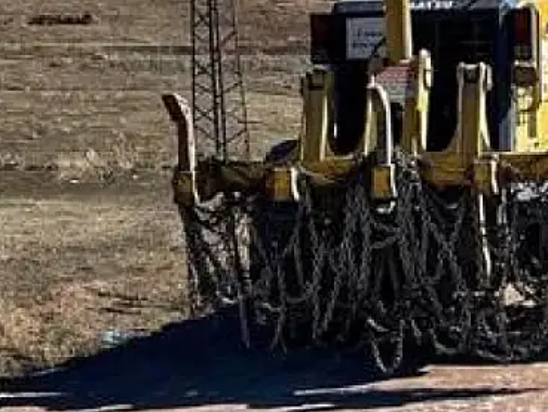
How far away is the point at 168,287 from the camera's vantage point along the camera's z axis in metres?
14.1

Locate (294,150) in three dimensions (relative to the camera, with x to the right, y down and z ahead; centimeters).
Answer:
(14, -37, 1057)

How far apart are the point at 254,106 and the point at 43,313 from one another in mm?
22793

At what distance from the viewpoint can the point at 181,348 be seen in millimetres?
10985

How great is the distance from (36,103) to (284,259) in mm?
25121

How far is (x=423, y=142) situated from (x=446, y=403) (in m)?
1.97

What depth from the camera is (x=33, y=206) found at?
21926 mm

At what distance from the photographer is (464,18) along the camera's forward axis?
10.3 meters

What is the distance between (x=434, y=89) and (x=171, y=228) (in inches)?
352

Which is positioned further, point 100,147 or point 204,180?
point 100,147

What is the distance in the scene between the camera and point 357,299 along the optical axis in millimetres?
9618

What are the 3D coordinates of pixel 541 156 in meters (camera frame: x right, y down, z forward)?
(1.61, -0.30, 9.28)

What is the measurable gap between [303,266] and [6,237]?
9.29 meters

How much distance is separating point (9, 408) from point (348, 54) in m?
3.32

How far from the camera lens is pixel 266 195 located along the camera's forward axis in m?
9.78

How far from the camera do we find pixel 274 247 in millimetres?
9941

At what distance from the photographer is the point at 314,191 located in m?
9.54

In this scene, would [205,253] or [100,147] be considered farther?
[100,147]

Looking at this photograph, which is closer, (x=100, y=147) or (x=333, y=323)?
(x=333, y=323)

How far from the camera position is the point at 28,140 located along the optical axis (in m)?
29.3

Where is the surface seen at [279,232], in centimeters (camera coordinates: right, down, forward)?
(4, 17, 993)
